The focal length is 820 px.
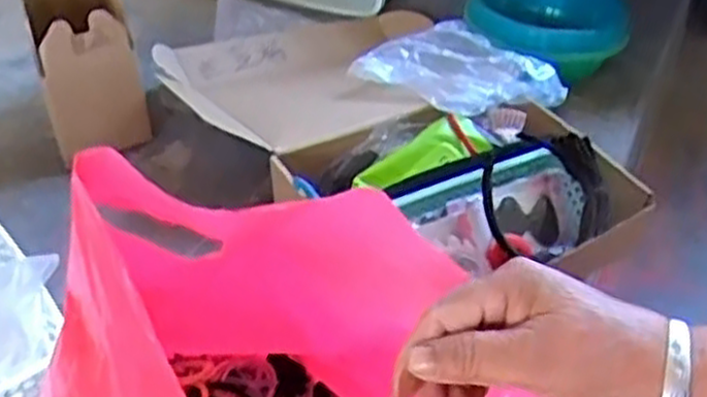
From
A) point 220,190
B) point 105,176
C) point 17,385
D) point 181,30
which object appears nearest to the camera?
point 105,176

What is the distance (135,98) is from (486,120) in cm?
43.0

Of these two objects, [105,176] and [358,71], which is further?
[358,71]

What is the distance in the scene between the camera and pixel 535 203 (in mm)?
842

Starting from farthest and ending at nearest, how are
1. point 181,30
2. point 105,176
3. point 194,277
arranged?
point 181,30 → point 194,277 → point 105,176

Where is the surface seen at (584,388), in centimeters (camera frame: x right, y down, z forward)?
(9.5, 7.9, 33.3)

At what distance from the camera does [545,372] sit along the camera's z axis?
0.334 meters

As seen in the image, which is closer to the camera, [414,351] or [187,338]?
[414,351]

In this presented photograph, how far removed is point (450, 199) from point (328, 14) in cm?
72.5

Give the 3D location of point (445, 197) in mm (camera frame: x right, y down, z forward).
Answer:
(92, -1, 819)

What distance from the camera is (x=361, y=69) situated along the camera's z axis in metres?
1.044

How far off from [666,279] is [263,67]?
68.0 cm

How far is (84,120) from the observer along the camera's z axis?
101.2 cm

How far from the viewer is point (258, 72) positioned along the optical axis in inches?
48.31

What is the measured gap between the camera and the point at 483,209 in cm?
82.6

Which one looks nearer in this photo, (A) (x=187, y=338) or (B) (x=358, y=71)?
(A) (x=187, y=338)

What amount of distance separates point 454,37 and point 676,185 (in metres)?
0.507

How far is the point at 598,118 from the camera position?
1240mm

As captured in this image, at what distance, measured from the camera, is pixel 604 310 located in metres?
0.341

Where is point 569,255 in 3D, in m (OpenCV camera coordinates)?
(0.212, 0.056, 0.793)

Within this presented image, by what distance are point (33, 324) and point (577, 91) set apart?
2.745 ft

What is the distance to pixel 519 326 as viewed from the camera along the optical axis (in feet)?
1.141

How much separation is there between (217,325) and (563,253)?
1.216 feet
